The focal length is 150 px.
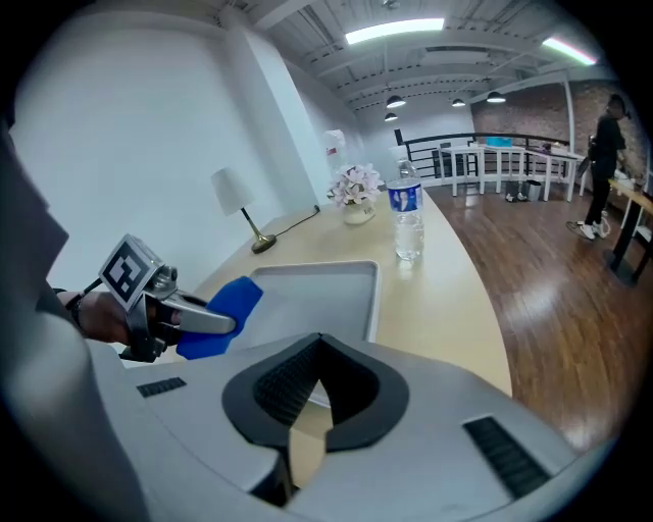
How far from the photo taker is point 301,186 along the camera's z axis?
123.9 centimetres

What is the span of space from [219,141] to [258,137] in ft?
1.357

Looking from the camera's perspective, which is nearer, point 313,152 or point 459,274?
point 459,274

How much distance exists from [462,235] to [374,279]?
6.027 ft

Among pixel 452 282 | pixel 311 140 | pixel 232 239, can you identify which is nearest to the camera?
pixel 452 282

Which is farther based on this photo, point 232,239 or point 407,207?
point 232,239

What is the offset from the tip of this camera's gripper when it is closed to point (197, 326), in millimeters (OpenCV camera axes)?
(-153, 35, 49)

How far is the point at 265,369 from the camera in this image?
61 mm

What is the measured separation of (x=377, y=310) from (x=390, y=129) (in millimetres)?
6104

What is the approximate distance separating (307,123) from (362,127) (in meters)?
4.596

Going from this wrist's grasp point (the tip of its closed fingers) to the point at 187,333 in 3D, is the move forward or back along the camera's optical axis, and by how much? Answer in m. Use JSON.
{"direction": "forward", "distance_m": 0.048}

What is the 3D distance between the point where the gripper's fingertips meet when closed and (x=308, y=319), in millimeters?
180

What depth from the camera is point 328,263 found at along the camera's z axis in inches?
14.41

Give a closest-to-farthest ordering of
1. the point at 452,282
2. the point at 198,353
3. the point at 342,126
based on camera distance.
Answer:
1. the point at 198,353
2. the point at 452,282
3. the point at 342,126

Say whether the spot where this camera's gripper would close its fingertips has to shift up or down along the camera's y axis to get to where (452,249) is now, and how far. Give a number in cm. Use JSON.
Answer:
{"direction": "up", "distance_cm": 7.4}

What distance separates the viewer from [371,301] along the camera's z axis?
0.252 m

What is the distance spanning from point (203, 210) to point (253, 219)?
35.0 centimetres

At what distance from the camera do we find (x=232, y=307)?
7.66 inches

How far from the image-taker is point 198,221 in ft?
2.202

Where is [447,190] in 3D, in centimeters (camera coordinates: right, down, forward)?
(239.8, -131.1, 232.7)

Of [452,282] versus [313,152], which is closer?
[452,282]

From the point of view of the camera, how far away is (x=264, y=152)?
3.641 feet

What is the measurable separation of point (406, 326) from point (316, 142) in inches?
69.41

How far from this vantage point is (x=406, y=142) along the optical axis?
247.4 cm

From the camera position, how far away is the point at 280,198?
1269 millimetres

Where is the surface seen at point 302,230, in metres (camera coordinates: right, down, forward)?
(-0.092, -0.127, 0.699)

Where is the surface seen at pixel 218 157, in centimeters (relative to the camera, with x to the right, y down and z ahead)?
(-64.8, -63.4, 75.3)
